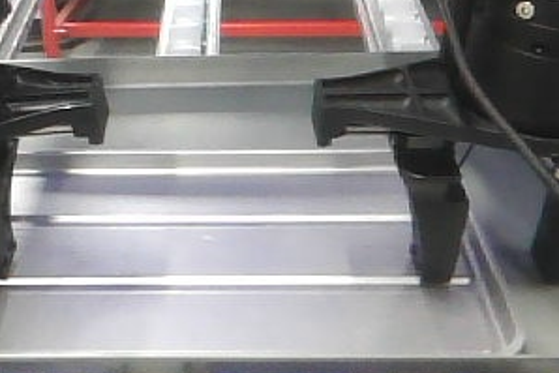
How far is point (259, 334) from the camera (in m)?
0.366
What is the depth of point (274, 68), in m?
0.546
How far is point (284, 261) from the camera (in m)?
0.402
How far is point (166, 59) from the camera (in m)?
0.550
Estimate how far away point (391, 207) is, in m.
0.434
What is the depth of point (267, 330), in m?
0.367
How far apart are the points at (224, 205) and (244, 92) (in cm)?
12.0
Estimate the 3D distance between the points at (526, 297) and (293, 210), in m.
0.110
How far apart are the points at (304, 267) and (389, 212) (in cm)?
5.7
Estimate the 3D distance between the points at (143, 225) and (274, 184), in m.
0.075
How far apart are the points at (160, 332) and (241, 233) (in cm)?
7.2
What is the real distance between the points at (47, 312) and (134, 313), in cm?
3.6
